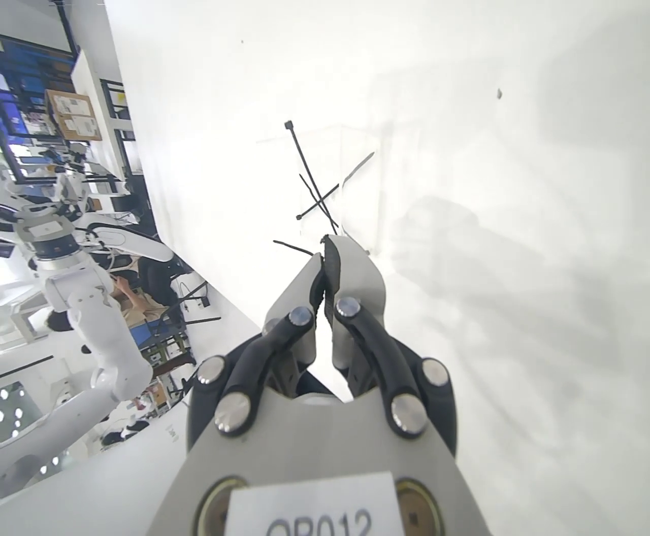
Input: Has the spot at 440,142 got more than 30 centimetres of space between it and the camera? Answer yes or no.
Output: No.
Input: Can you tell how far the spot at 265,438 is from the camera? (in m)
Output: Maybe 0.059 metres.
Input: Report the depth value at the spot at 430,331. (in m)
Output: The spot at 430,331 sits about 0.167 metres away.
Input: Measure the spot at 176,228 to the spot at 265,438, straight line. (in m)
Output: It comes to 0.609 metres.
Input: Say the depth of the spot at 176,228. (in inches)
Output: Somewhere near 21.5 inches.
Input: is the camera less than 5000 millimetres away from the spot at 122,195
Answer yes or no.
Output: Yes.
